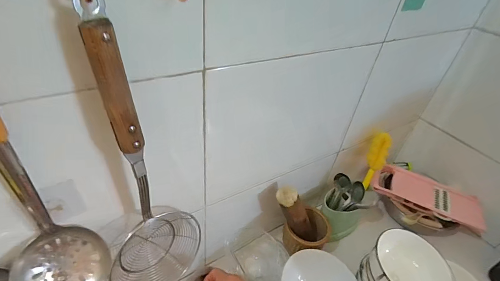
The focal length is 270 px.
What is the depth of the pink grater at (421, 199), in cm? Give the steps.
Endpoints: (371, 181), (486, 229)
Physical span: about 32.3 cm
Span in pixels = sqrt((486 - 371)^2 + (229 - 181)^2) = 125 px
Depth = focal length * physical span / span in pixels = 270 * 32.3 / 125 = 69.8 cm
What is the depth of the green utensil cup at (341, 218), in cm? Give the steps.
Endpoints: (323, 199), (356, 227)
Physical span: about 10.3 cm
Span in pixels = sqrt((356 - 323)^2 + (227 - 199)^2) = 43 px
Depth = focal length * physical span / span in pixels = 270 * 10.3 / 43 = 64.7 cm
